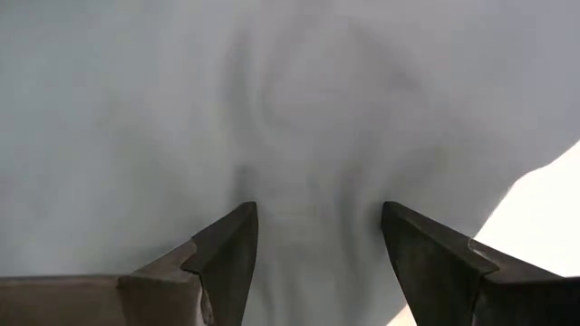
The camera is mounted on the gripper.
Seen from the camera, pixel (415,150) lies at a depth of 122 mm.
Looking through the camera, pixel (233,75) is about 125 mm away.
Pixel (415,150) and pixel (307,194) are 49 mm apart.
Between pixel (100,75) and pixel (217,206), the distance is 75 mm.
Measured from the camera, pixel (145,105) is 123 mm away.
